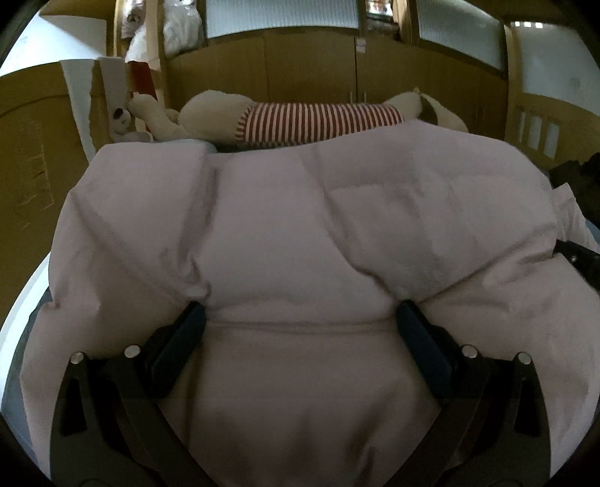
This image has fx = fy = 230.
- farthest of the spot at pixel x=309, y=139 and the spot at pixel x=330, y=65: The spot at pixel x=330, y=65.
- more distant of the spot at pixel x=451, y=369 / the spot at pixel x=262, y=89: The spot at pixel x=262, y=89.
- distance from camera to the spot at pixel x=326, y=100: 848 mm.
